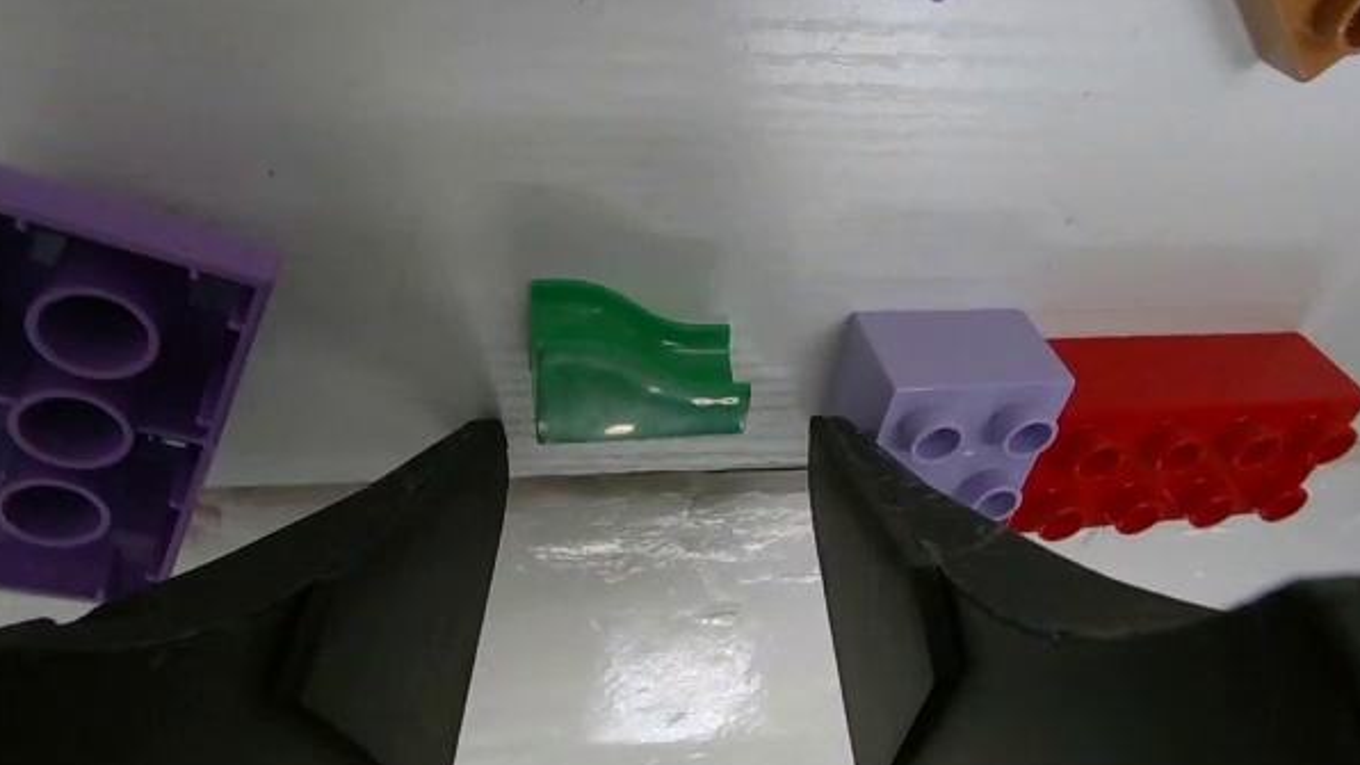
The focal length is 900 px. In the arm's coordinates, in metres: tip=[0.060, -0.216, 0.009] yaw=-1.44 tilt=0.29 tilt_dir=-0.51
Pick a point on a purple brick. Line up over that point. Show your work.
Purple brick: at (85, 382)
Where the gripper would land: (646, 419)
Offset right in the image: about -0.068 m
Offset up in the image: about 0.037 m
Image right, in the arm's axes = (cos(yaw), sin(yaw)) = (cos(-1.44), sin(-1.44)) = (0.130, -0.991)
Image up, in the arm's axes = (-sin(yaw), cos(yaw)) = (0.991, 0.130)
Move = offset right * image right + offset up * image up = -0.068 * (0.130, -0.991) + 0.037 * (0.991, 0.130) = (0.028, 0.072) m
New position = tip + move = (0.060, -0.216) + (0.028, 0.072) = (0.088, -0.144) m
Distance to move = sqrt(0.028^2 + 0.072^2) = 0.077 m
Lined up already (within 0.02 m)? 0.077 >= 0.02, so no
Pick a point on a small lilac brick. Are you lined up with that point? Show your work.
Small lilac brick: at (952, 405)
Where the gripper would land: (646, 419)
Offset right in the image: about 0.046 m
Offset up in the image: about 0.011 m
Image right, in the arm's axes = (cos(yaw), sin(yaw)) = (cos(-1.44), sin(-1.44)) = (0.130, -0.991)
Image up, in the arm's axes = (-sin(yaw), cos(yaw)) = (0.991, 0.130)
Move = offset right * image right + offset up * image up = 0.046 * (0.130, -0.991) + 0.011 * (0.991, 0.130) = (0.017, -0.044) m
New position = tip + move = (0.060, -0.216) + (0.017, -0.044) = (0.077, -0.260) m
Distance to move = sqrt(0.017^2 + (-0.044)^2) = 0.047 m
Lined up (within 0.02 m)? 0.047 >= 0.02, so no
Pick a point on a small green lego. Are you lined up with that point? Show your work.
Small green lego: at (628, 366)
Where the gripper would land: (646, 419)
Offset right in the image: about -0.003 m
Offset up in the image: about 0.020 m
Image right, in the arm's axes = (cos(yaw), sin(yaw)) = (cos(-1.44), sin(-1.44)) = (0.130, -0.991)
Image up, in the arm's axes = (-sin(yaw), cos(yaw)) = (0.991, 0.130)
Move = offset right * image right + offset up * image up = -0.003 * (0.130, -0.991) + 0.020 * (0.991, 0.130) = (0.019, 0.006) m
New position = tip + move = (0.060, -0.216) + (0.019, 0.006) = (0.079, -0.210) m
Distance to move = sqrt(0.019^2 + 0.006^2) = 0.01992 m
Lined up (within 0.02 m)? 0.01992 < 0.02, so yes
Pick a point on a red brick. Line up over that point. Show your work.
Red brick: at (1192, 428)
Where the gripper would land: (646, 419)
Offset right in the image: about 0.094 m
Offset up in the image: about -0.004 m
Image right, in the arm's axes = (cos(yaw), sin(yaw)) = (cos(-1.44), sin(-1.44)) = (0.130, -0.991)
Image up, in the arm's axes = (-sin(yaw), cos(yaw)) = (0.991, 0.130)
Move = offset right * image right + offset up * image up = 0.094 * (0.130, -0.991) + (-0.004) * (0.991, 0.130) = (0.008, -0.094) m
New position = tip + move = (0.060, -0.216) + (0.008, -0.094) = (0.068, -0.310) m
Distance to move = sqrt(0.008^2 + (-0.094)^2) = 0.094 m
Lined up already (within 0.02 m)? 0.094 >= 0.02, so no
